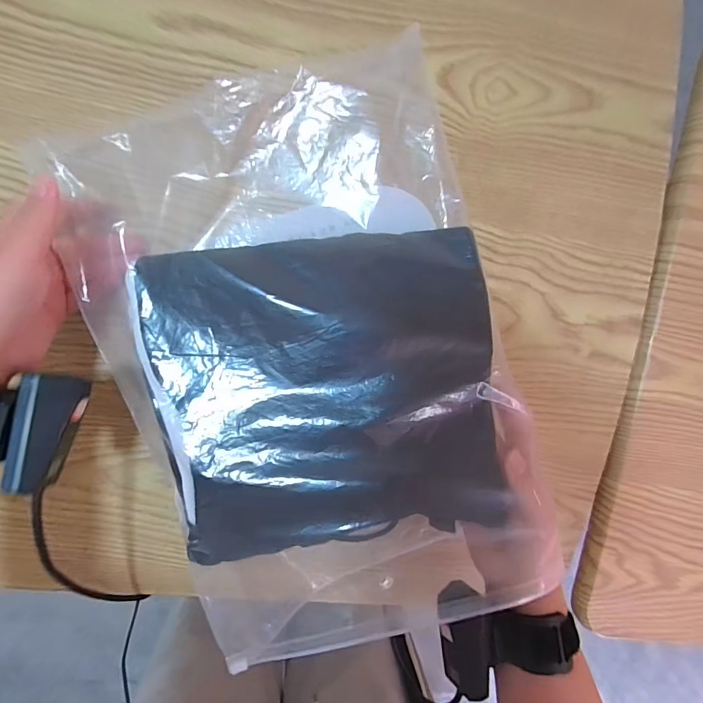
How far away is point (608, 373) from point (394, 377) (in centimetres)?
23.4

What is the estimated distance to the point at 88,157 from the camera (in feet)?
0.976

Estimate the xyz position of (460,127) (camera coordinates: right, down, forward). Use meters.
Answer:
(0.089, -0.184, 0.331)

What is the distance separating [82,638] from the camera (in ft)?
3.644

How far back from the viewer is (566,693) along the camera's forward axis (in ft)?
0.916

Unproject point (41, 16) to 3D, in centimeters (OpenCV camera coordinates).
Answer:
(-22.3, -24.1, 29.1)

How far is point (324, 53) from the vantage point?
31.4 cm

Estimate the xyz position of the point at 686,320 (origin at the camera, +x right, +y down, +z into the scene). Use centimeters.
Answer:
(30.6, -2.8, 36.9)

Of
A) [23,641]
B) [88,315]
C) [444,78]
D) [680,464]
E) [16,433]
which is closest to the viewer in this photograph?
[16,433]

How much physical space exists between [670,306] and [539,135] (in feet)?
0.641

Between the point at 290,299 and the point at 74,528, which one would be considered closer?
the point at 290,299

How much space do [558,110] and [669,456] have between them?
1.095ft

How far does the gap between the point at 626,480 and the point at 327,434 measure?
304 millimetres

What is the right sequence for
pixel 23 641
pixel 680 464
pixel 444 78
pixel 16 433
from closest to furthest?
pixel 16 433, pixel 444 78, pixel 680 464, pixel 23 641

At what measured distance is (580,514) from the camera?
39.4cm

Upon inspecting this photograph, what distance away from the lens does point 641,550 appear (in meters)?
0.394

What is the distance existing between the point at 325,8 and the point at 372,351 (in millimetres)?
272

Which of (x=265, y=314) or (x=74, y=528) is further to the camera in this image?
(x=74, y=528)

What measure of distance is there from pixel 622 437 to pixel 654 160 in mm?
249

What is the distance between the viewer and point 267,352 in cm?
27.2

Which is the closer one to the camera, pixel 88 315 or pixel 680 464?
pixel 88 315

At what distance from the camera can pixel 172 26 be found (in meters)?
0.302

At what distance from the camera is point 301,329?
26.7cm
